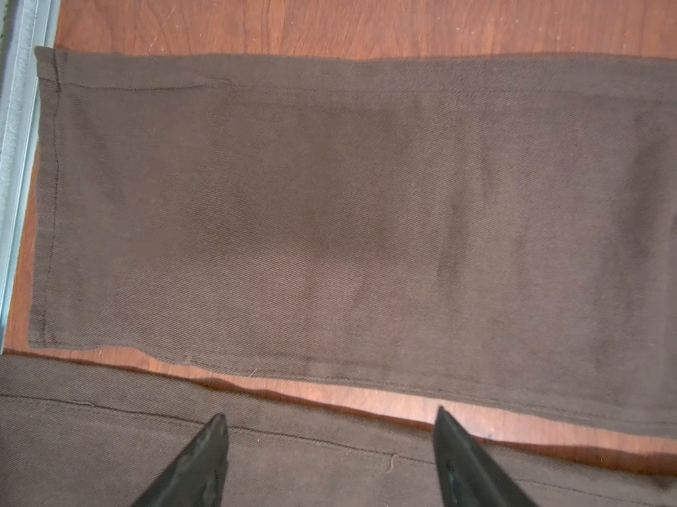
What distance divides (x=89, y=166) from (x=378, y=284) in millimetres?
245

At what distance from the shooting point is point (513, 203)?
203 millimetres

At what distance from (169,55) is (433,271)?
25.9 centimetres

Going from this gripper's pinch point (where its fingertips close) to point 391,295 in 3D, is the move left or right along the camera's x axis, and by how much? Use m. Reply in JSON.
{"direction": "right", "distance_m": 0.039}

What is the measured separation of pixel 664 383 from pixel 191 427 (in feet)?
1.081

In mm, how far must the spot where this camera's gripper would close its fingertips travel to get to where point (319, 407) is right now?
123

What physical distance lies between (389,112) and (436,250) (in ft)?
0.335

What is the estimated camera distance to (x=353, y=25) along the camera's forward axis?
21.9 centimetres

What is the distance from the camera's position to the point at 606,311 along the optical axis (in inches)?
7.66

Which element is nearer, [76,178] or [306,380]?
[306,380]

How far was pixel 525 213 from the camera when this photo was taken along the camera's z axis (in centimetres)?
20.2

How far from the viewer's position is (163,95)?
225 mm

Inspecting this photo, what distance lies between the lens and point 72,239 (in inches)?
8.76

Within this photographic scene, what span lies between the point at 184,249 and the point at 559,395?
0.285m

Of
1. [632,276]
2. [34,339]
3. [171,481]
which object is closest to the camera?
[171,481]

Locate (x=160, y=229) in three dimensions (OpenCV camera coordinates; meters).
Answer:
(-0.138, -0.017, 0.218)

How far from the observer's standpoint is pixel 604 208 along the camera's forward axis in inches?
7.83

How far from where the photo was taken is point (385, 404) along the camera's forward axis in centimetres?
20.1

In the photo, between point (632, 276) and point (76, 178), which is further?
point (76, 178)

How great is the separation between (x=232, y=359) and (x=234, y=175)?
0.427 ft

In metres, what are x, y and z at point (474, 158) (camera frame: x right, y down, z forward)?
(0.097, -0.064, 0.206)

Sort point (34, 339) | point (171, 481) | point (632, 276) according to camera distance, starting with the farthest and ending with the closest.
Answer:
1. point (34, 339)
2. point (632, 276)
3. point (171, 481)

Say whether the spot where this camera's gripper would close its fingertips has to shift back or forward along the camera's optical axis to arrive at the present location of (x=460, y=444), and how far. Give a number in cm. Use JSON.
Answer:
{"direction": "back", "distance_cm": 2.0}

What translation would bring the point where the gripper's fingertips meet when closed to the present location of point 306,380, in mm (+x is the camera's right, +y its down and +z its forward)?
(-22, 35, 111)

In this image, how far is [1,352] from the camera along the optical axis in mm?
222

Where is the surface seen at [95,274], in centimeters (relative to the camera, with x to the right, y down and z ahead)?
(-19.1, 1.6, 21.9)

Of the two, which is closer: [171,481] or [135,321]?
[171,481]
